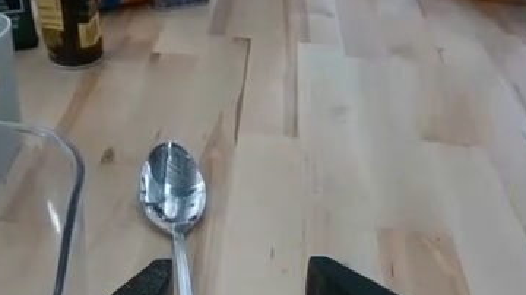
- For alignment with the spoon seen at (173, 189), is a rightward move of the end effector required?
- no
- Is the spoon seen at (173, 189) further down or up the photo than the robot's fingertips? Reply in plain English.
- In the photo, the spoon seen at (173, 189) appears further up.
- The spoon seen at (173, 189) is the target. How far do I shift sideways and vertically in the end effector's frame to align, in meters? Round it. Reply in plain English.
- Shift 0.03 m to the left and 0.03 m down.
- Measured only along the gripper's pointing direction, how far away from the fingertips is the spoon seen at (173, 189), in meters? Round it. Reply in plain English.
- Close to 0.16 m.
